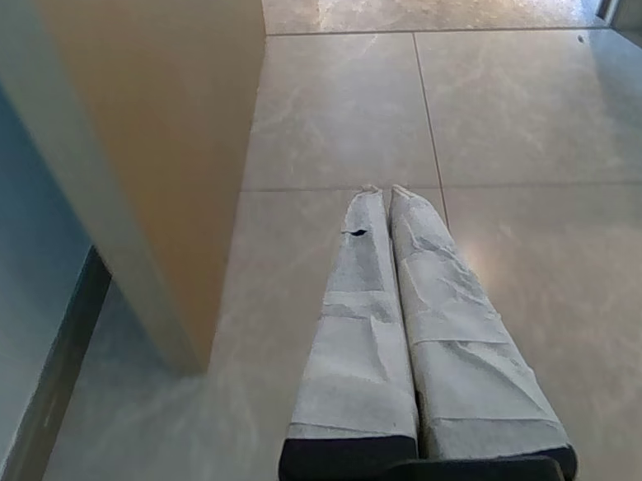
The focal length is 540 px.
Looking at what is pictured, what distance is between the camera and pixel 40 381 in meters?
0.727

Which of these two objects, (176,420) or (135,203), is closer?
(135,203)

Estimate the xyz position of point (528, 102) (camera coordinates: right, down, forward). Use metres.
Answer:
(0.469, -0.311, 1.193)

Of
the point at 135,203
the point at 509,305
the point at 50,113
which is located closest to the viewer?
the point at 50,113

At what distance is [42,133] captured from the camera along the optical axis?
445mm

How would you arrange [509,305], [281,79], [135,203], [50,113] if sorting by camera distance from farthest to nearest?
[281,79] > [509,305] > [135,203] > [50,113]

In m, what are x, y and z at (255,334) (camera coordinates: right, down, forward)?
(-0.099, 0.145, 0.834)

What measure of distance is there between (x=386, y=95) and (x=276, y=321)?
0.646 metres

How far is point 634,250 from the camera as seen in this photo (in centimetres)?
90.0

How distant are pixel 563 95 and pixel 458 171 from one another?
0.375 meters

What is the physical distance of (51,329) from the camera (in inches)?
29.92

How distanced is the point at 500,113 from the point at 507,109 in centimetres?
1.8

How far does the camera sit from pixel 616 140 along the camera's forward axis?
1.094 metres

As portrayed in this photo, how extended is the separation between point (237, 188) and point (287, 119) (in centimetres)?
25.8

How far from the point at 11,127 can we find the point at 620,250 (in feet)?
3.077

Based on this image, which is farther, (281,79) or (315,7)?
(315,7)

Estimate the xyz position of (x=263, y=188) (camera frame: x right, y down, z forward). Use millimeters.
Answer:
(-111, -101, 1049)

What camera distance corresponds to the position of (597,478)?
26.19 inches

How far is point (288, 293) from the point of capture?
88.0cm

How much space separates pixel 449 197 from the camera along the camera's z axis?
1.010 m

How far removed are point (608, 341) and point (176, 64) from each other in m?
0.721

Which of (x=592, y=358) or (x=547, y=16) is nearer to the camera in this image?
(x=592, y=358)

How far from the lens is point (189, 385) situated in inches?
30.82
